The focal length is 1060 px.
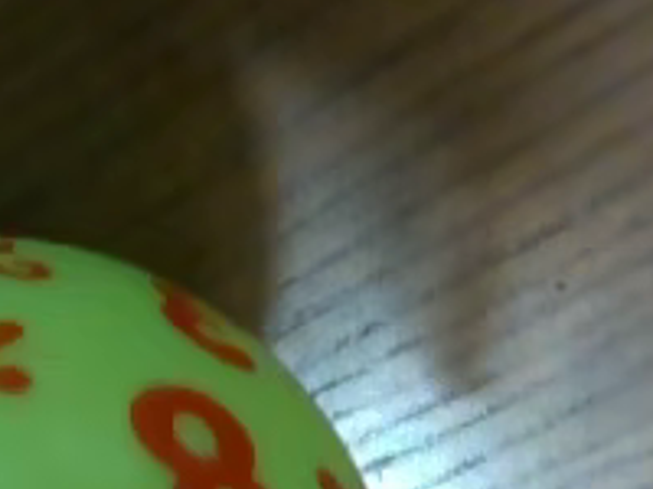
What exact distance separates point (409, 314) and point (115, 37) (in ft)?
0.14

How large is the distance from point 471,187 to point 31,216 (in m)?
0.04

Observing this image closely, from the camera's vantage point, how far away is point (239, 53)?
102mm

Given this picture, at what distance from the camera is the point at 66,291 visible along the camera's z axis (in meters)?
0.08

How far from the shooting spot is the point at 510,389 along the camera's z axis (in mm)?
120

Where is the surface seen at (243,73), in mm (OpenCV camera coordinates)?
(-8, -16, 103)

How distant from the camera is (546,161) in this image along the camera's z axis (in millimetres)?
110

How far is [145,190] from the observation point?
106 millimetres

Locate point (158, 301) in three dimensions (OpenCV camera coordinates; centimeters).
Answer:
(-1.3, 0.4, 8.1)

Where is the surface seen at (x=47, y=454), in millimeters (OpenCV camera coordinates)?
(-17, 13, 62)

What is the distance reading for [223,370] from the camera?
7.7 centimetres

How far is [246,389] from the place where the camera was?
3.03 inches

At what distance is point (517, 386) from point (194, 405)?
5.7 cm

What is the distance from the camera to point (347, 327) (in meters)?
0.12

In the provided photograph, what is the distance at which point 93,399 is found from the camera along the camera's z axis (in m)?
0.07
